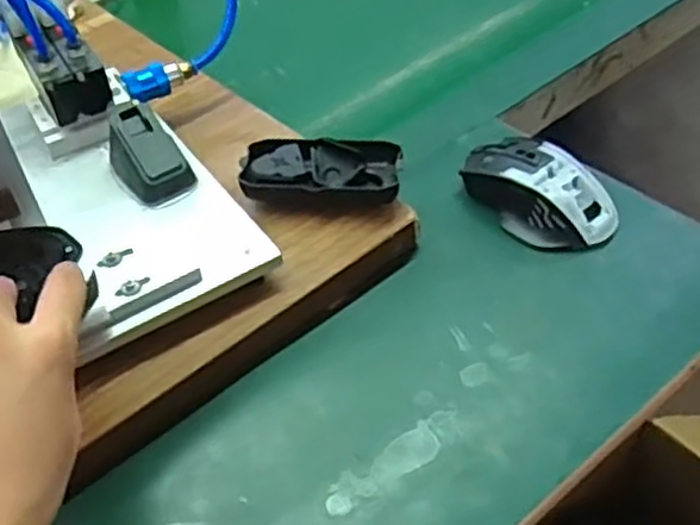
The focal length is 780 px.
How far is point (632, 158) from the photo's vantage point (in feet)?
3.819

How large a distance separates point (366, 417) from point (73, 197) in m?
0.255

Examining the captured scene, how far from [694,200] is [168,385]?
0.913 meters

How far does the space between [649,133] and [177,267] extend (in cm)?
84.9

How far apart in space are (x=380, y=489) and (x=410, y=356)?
0.311ft

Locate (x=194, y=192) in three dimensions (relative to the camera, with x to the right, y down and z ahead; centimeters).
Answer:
(-10.6, -4.8, 52.7)

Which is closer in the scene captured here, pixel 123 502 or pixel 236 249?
pixel 123 502

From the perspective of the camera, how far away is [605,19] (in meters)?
0.739

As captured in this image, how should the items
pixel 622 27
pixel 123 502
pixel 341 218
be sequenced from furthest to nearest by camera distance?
pixel 622 27, pixel 341 218, pixel 123 502

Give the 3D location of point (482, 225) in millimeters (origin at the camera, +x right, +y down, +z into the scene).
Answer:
(94, -26, 569)

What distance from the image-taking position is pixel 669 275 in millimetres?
528

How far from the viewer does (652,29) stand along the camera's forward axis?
788 millimetres

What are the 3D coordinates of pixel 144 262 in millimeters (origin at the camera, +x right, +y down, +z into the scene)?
(-126, 0, 469)

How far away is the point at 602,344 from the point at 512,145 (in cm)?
16.8

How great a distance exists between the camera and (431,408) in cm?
46.0

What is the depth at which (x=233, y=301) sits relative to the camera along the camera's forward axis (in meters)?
0.489

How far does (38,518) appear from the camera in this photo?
0.985 feet

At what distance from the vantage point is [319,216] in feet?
1.765

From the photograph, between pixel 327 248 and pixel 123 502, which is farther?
pixel 327 248

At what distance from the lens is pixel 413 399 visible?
465mm

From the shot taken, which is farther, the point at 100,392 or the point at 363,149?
the point at 363,149

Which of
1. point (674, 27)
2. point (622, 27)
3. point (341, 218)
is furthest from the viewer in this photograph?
point (674, 27)

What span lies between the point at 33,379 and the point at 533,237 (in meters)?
0.358
